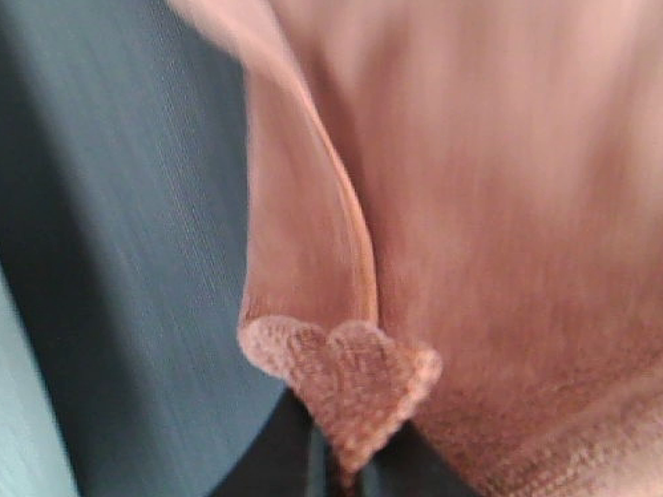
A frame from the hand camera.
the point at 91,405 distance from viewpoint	28.7 centimetres.
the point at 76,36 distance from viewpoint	26.3 centimetres.
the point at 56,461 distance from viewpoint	27.4 centimetres.
